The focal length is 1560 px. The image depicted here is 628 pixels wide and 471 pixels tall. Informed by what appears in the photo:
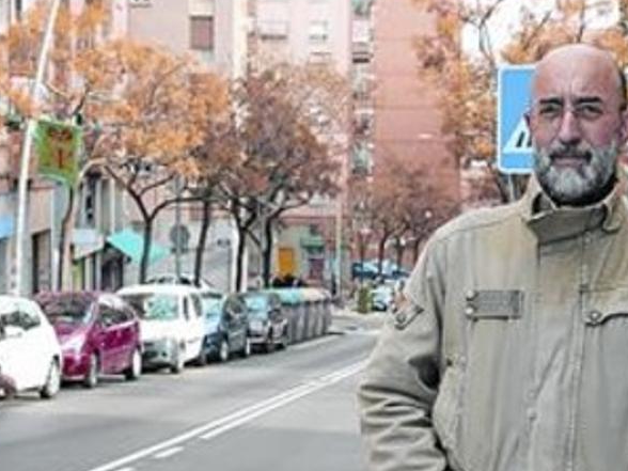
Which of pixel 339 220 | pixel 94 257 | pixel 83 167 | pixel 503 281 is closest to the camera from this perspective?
pixel 503 281

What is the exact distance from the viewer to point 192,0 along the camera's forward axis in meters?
71.0

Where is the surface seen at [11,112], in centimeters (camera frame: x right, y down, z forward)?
(-649, -263, 3350)

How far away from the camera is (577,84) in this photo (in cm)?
308

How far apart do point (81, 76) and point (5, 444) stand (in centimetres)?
2324

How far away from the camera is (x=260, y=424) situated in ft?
63.9

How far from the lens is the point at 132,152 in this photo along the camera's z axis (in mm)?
39885

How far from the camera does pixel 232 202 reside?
52.7 metres

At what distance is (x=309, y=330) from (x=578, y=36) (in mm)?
15638

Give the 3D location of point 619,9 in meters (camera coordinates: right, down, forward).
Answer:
(7.33, -5.43, 37.40)

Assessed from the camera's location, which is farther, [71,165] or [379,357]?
[71,165]

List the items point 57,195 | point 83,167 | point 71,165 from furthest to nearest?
point 57,195, point 83,167, point 71,165

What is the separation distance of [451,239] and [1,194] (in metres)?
36.7

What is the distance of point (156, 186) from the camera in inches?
1840

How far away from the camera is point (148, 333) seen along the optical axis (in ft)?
98.1

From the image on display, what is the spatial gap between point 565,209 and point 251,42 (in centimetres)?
7370

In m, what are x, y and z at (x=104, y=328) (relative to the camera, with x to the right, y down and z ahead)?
(-3.50, 1.55, 26.10)

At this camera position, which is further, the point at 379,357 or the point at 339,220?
the point at 339,220

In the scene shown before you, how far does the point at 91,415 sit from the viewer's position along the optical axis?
20048mm

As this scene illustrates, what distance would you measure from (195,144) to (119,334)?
16469 millimetres

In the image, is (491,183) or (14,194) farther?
(491,183)

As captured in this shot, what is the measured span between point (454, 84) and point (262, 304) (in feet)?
24.0

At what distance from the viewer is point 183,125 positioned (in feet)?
135
